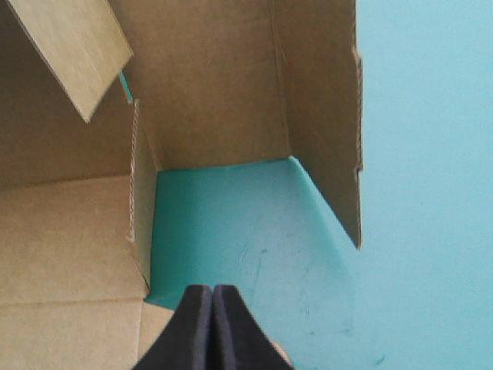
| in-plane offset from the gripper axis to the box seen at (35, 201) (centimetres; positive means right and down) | -13.3, 5.2 |
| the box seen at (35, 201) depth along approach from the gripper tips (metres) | 0.221 |
